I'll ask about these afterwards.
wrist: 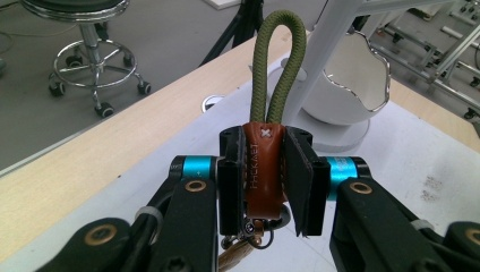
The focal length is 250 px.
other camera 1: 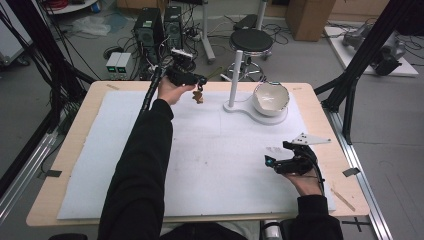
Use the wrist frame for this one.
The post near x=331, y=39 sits 155 mm from the camera.
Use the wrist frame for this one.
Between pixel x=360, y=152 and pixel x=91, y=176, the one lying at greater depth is pixel x=360, y=152.
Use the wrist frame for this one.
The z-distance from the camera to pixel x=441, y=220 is 299 mm.
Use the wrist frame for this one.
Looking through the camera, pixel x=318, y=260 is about 237 mm away.
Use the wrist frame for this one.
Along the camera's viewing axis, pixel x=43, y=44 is 1213 mm out.
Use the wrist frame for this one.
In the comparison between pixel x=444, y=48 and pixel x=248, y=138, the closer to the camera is pixel x=248, y=138.
